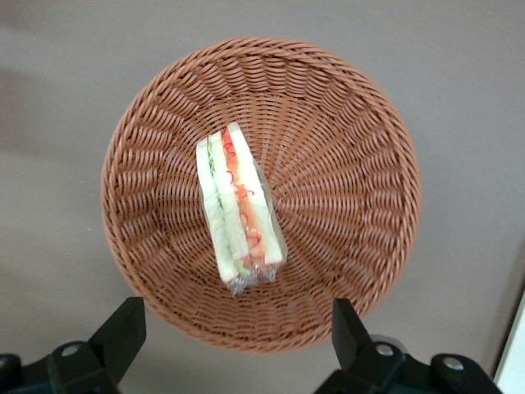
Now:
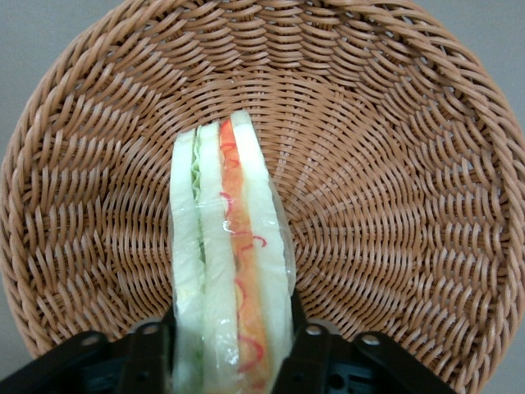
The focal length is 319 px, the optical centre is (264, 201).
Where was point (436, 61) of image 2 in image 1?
[342, 80]
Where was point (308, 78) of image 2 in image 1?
[274, 95]
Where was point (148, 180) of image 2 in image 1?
[183, 173]
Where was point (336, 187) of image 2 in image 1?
[300, 161]
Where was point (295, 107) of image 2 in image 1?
[268, 114]
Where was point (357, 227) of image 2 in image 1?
[317, 184]
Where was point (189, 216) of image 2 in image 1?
[210, 186]
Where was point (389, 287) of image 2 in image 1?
[345, 221]
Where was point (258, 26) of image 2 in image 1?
[238, 71]
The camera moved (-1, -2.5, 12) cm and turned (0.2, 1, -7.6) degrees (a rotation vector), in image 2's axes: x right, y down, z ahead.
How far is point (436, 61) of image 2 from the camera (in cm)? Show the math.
Same point in image 1: (342, 80)
Lens distortion: small
Without the rotation = (342, 80) rotated by (-0.2, -1, 7.6) degrees = (351, 93)
Disparity in x = 351 − 436 = -85 px
Pixels from centre = 351 − 264 = 87 px
Depth = (focal length × move right − pixels from centre × move ahead) ÷ disparity = (319 × (-1) − 87 × 12) ÷ (-85) = (-319 − 1044) ÷ (-85) = -1363 ÷ (-85) = 16.0 cm
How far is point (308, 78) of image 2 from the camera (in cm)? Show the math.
Same point in image 1: (274, 95)
Lens distortion: small
Without the rotation = (274, 95) rotated by (-0.2, -1, 7.6) degrees = (282, 98)
Disparity in x = 282 − 308 = -26 px
Pixels from centre = 282 − 264 = 18 px
Depth = (focal length × move right − pixels from centre × move ahead) ÷ disparity = (319 × (-1) − 18 × 12) ÷ (-26) = (-319 − 216) ÷ (-26) = -535 ÷ (-26) = 20.6 cm
